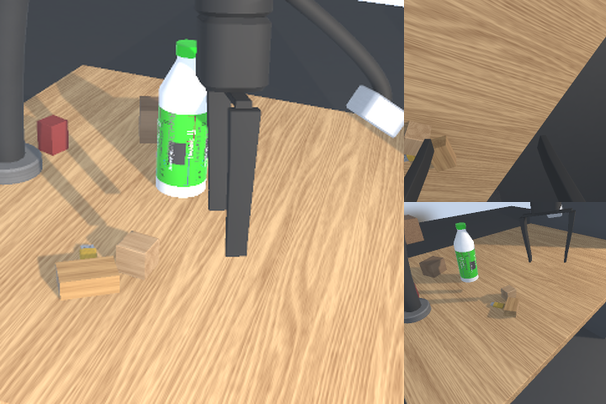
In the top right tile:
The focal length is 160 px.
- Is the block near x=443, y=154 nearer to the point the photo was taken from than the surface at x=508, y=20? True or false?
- False.
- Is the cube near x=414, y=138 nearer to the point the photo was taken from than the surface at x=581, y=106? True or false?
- True.
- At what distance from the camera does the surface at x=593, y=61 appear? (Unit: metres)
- 1.144 metres.
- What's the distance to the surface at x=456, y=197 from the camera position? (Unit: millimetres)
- 386 millimetres.
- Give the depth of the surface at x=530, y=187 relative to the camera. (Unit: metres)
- 1.941 metres.
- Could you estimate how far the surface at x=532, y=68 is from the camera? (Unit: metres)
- 0.240 metres.
